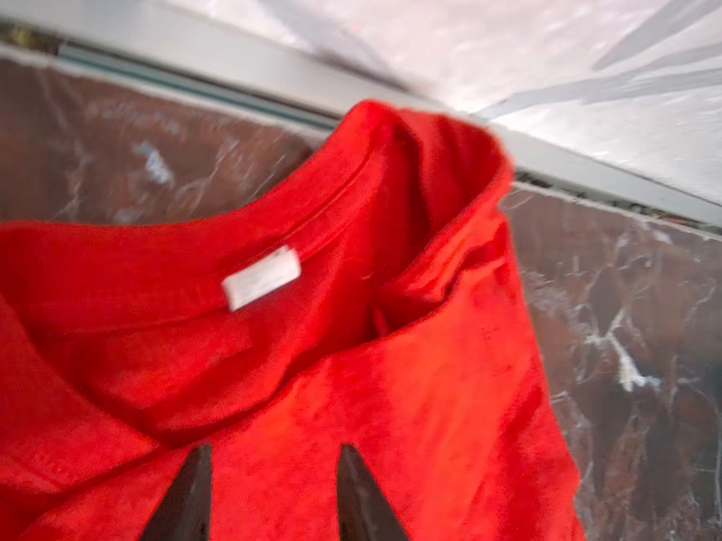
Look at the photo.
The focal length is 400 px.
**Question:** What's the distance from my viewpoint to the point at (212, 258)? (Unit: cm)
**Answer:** 12.0 centimeters

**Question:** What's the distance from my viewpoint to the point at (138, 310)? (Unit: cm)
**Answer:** 10.5 centimeters

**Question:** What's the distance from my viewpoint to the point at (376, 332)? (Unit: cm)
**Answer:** 16.3 centimeters

